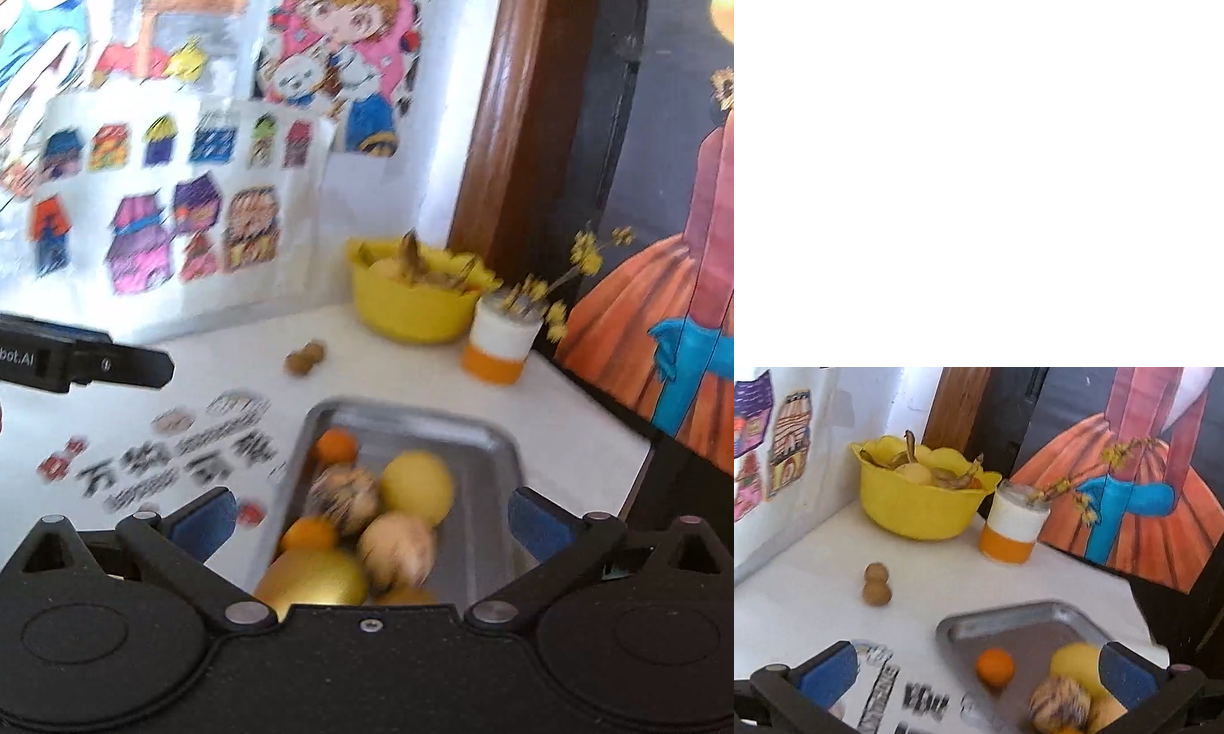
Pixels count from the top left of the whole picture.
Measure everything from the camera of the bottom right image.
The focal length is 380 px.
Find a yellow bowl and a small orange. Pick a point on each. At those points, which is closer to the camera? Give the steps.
Yellow bowl: at (918, 511), depth ≈ 46.9 cm
Small orange: at (994, 664), depth ≈ 31.7 cm
Comparison: 31.7 < 46.9
Closer to the camera: small orange
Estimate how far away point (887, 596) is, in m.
0.368
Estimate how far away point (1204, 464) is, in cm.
79.7
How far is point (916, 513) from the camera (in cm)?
47.1
